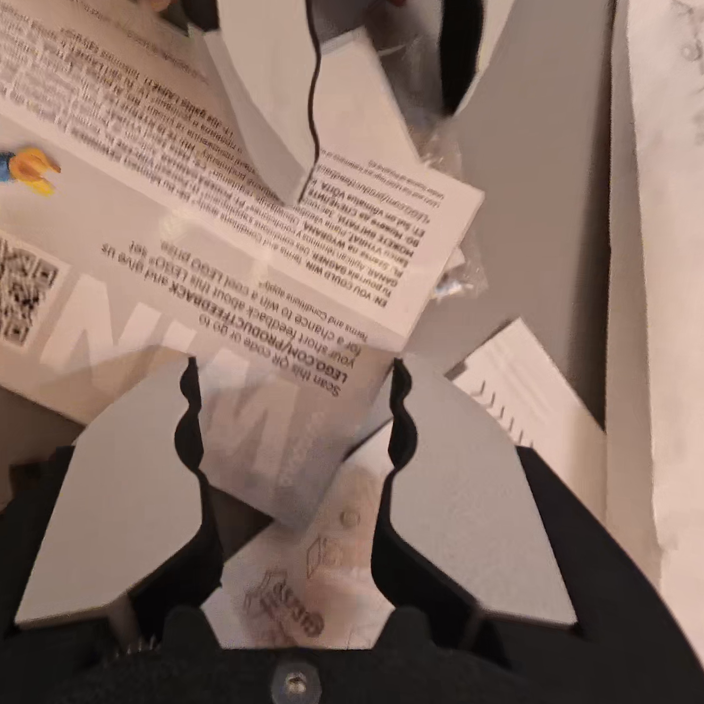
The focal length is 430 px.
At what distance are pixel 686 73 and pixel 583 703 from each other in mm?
200

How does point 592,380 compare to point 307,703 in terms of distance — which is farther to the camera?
point 592,380

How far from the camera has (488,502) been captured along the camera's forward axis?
0.080m

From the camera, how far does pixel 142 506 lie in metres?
0.070

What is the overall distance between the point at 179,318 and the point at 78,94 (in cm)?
7.5

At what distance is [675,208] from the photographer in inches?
6.45

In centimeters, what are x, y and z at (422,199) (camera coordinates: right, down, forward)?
(2.3, -5.2, 15.8)

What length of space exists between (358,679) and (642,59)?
211mm

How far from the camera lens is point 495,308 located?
168 millimetres

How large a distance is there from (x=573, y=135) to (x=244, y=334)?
140 millimetres

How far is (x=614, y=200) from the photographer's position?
6.85 inches

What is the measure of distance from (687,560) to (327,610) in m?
0.118

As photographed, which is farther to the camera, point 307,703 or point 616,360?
point 616,360

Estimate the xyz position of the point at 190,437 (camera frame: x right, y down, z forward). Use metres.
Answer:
(-0.038, 0.020, 0.094)

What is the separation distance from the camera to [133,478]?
76mm

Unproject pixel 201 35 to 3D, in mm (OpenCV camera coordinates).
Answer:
(-33, -67, 94)

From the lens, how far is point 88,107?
5.19 inches

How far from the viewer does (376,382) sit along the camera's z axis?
15.5cm

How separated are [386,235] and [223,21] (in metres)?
0.076

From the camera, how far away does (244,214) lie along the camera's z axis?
0.459 feet
